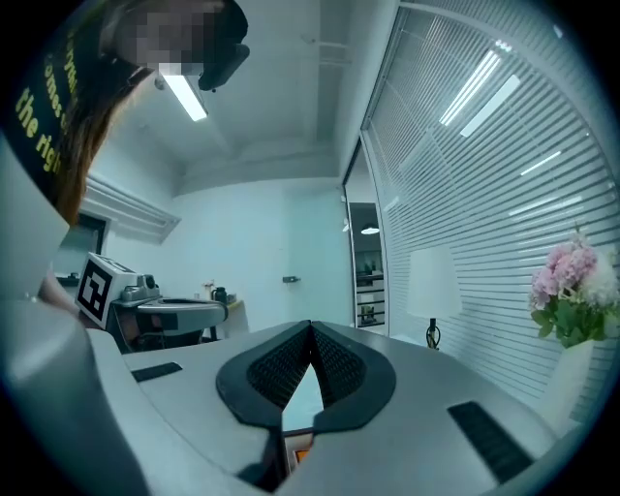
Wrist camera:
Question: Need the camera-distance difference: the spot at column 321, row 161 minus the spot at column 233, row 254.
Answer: Estimated 0.38m.

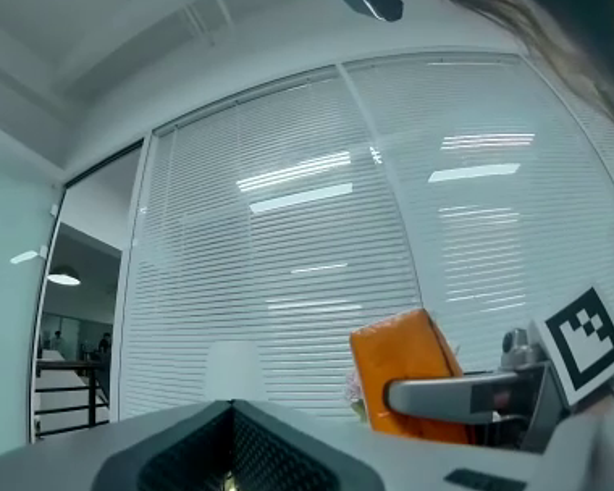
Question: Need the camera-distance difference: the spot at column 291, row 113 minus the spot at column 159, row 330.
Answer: Estimated 0.37m.

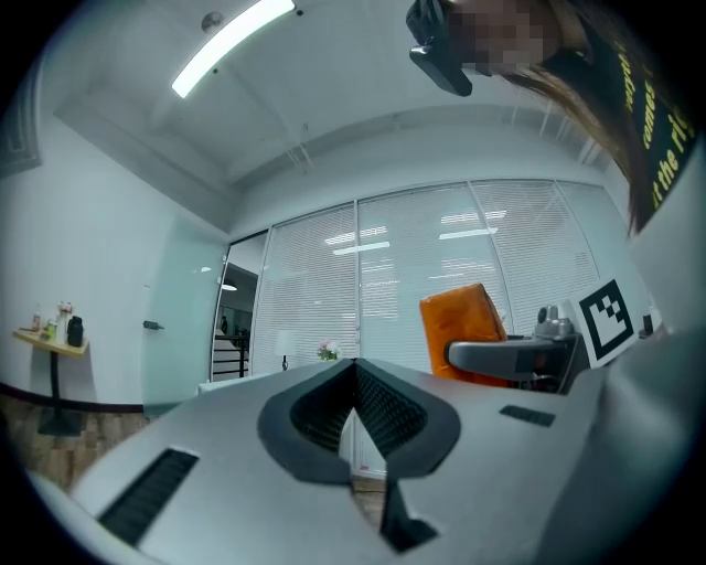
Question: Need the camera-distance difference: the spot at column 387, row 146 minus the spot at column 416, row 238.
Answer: Estimated 0.47m.

